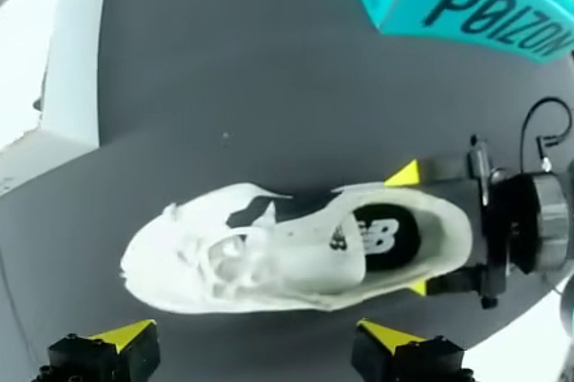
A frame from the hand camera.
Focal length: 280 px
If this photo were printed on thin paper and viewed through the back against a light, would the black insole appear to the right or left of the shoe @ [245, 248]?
Left
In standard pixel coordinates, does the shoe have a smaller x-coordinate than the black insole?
Yes
